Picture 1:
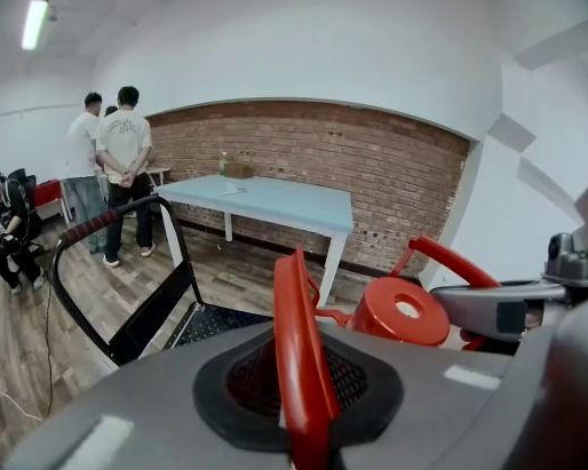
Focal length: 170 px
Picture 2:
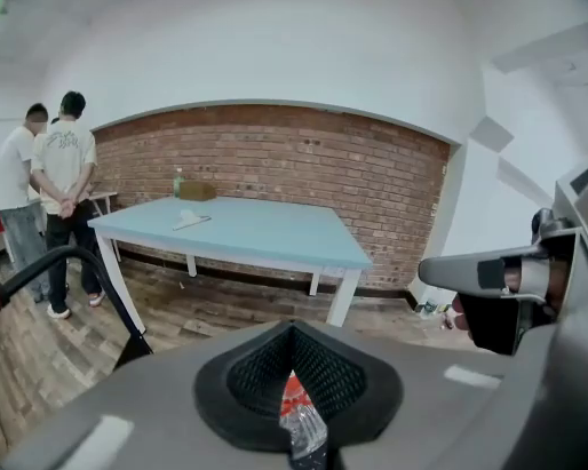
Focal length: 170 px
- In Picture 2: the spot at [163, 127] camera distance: 106.9 centimeters
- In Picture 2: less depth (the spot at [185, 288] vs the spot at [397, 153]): the spot at [397, 153]
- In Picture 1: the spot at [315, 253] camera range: 168.5 centimeters
